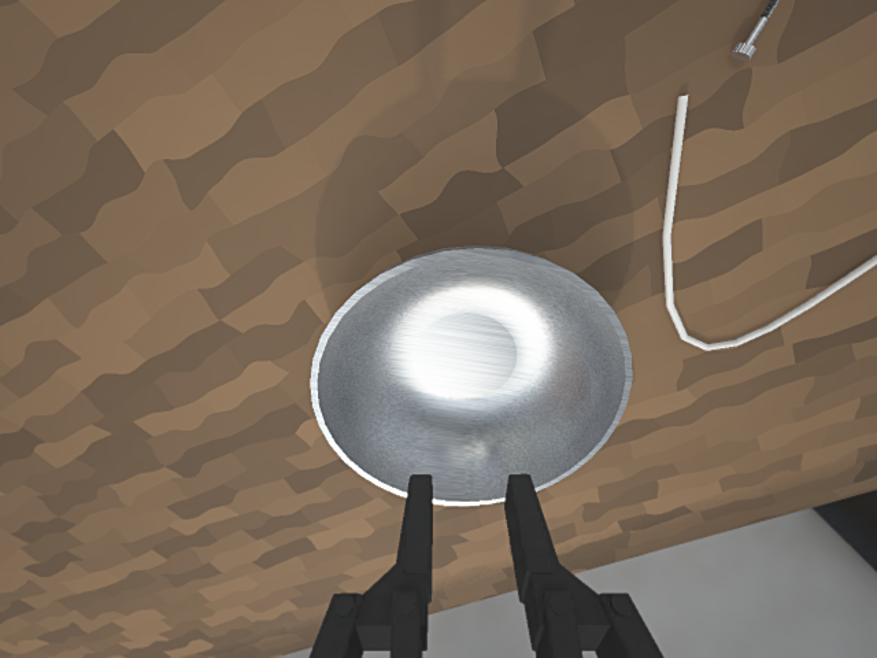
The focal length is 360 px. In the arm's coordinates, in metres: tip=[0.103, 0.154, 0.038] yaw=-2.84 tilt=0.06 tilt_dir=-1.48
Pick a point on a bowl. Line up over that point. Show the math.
Bowl: pixel (470, 373)
Where the gripper would land: (456, 356)
Error right in the image ≈ 0.009 m
Error up in the image ≈ -0.012 m
Image right, in the arm's axes = (cos(yaw), sin(yaw)) = (cos(-2.84), sin(-2.84)) = (-0.955, -0.297)
Image up, in the arm's axes = (-sin(yaw), cos(yaw)) = (0.297, -0.955)
Move = error right × image right + error up × image up = 0.009 × (-0.955, -0.297) + (-0.012) × (0.297, -0.955) = (-0.012, 0.009) m
New position = tip + move = (0.103, 0.154) + (-0.012, 0.009) = (0.091, 0.163) m
Length of the move = √((-0.012)² + 0.009²) = 0.015 m
Already lined up (within 0.02 m)? 0.015 < 0.02, so yes
